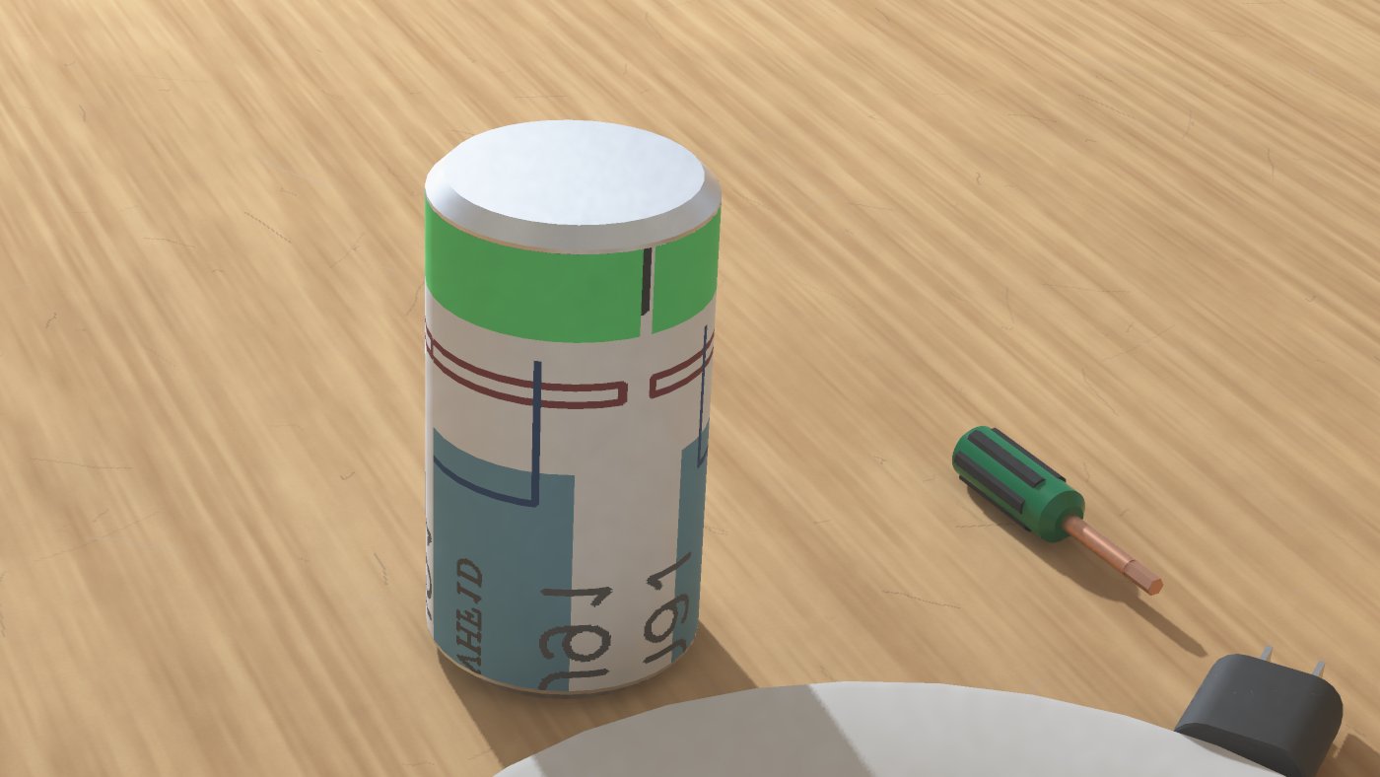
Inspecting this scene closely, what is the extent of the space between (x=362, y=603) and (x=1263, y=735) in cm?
21.9

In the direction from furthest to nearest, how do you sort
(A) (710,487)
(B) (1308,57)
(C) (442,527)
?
(B) (1308,57)
(A) (710,487)
(C) (442,527)

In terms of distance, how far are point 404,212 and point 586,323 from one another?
0.30 m

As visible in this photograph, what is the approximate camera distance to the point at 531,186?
57.8 centimetres

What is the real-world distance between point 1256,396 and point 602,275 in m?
0.28

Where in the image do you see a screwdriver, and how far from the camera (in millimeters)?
[1037,498], 685 millimeters

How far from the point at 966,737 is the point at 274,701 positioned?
0.16m

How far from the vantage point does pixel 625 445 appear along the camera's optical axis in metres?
0.58

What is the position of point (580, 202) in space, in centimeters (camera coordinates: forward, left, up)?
(57.2, 2.4, 4.0)

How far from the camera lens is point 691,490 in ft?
2.00

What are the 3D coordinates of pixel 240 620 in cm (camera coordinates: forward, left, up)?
(64.2, 10.9, -5.6)

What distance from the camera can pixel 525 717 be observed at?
0.61m

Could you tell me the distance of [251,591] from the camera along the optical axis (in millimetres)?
654

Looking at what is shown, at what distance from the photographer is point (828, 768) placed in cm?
58.1

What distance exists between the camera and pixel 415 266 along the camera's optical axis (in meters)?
0.82

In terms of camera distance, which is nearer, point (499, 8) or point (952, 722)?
point (952, 722)

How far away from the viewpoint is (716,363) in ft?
2.53

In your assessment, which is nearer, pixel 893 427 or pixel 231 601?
pixel 231 601
